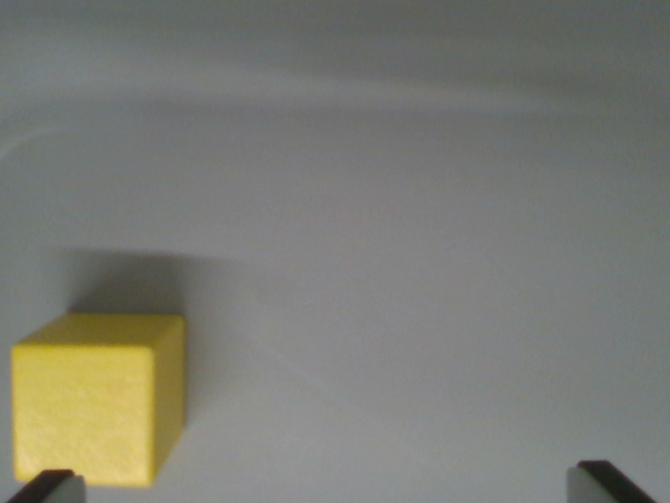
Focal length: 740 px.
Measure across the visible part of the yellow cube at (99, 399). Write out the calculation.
True size ≈ 6.0 cm
Opposite edges: (12, 399), (184, 399)
Size in the image = 184 - 12 = 172 px
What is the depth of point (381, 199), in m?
0.27
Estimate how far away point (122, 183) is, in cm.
26.7
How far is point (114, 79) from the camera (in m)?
0.26
